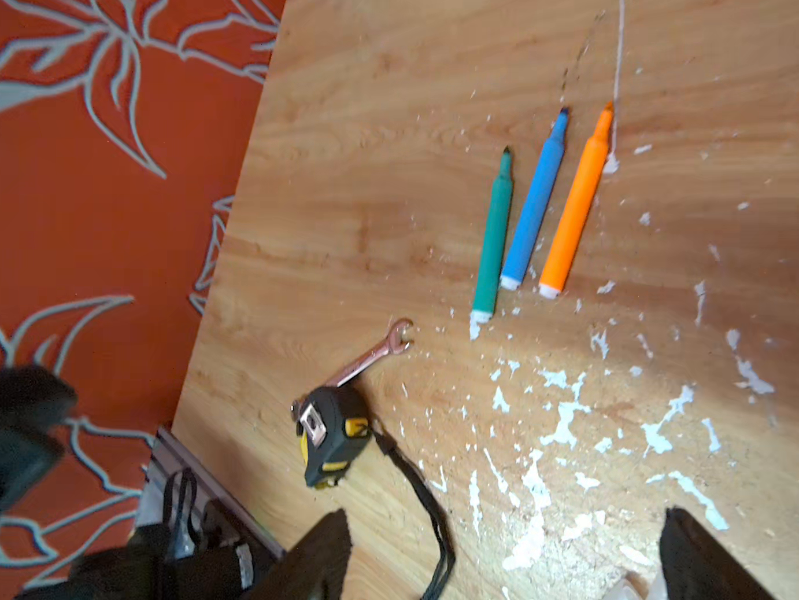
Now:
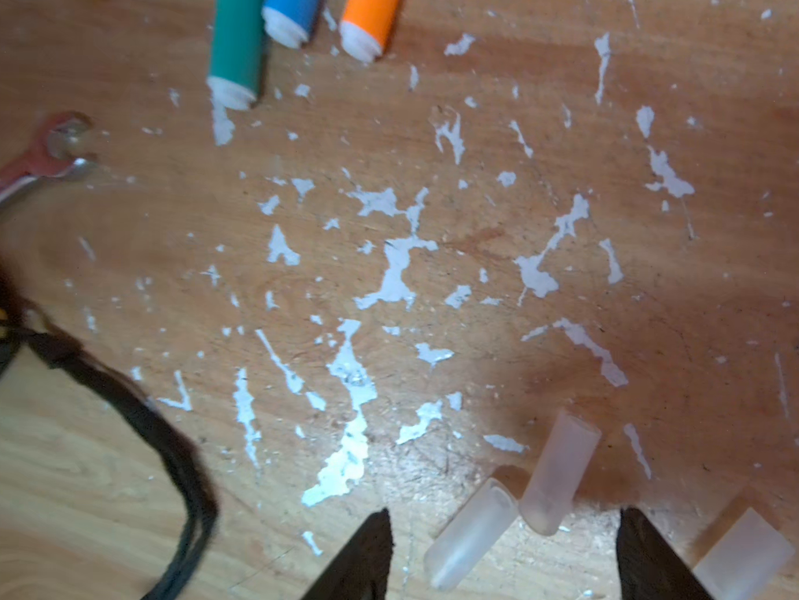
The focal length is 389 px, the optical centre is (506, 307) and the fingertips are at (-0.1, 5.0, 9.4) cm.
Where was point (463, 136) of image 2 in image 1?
[607, 342]
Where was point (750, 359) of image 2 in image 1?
out of view
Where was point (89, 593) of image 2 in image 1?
[385, 594]
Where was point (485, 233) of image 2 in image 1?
[622, 405]
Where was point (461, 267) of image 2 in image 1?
[605, 426]
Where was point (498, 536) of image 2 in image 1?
out of view
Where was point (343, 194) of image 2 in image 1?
[535, 372]
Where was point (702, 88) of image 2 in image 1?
[776, 318]
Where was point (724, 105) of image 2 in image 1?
[795, 330]
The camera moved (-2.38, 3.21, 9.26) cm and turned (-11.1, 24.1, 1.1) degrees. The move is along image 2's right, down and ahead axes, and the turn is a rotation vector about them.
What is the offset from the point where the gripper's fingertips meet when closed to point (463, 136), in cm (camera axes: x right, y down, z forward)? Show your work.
Match in image 1: (607, 342)
Lens distortion: small, but non-square pixels can throw off triangulation
Depth ≈ 14.4 cm
Right of the camera ≈ -1.6 cm
Down from the camera ≈ -5.9 cm
Offset = (right, down, depth) - fingertips = (-1.6, -5.9, 14.4) - (-0.1, 5.0, 9.4) = (-1.5, -10.9, 5.0) cm
If I closed now, would that point be between the fingertips? no
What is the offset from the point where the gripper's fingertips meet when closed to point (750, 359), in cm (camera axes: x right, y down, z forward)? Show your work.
Match in image 1: out of view, so can't triangulate
Depth ≈ 13.1 cm
Right of the camera ≈ 8.3 cm
Down from the camera ≈ 1.6 cm
Offset = (right, down, depth) - fingertips = (8.3, 1.6, 13.1) - (-0.1, 5.0, 9.4) = (8.4, -3.4, 3.7) cm
If I closed now, would that point be between the fingertips? no
